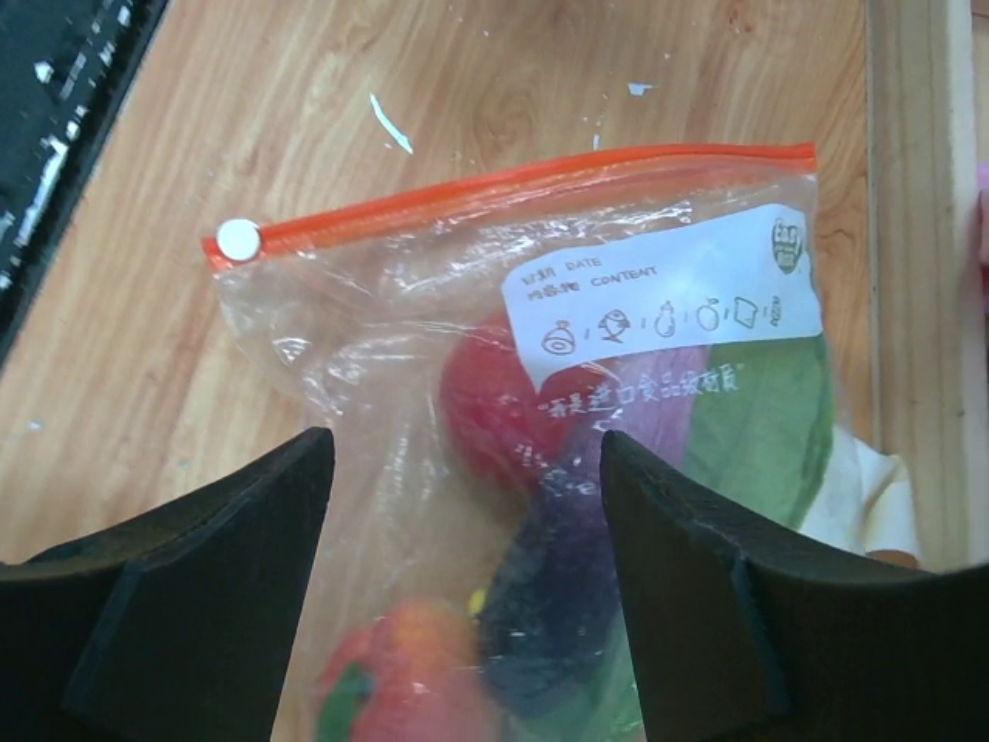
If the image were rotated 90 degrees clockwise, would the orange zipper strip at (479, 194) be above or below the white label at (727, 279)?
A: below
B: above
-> B
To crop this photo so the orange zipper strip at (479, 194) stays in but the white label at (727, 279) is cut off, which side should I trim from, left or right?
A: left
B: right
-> B
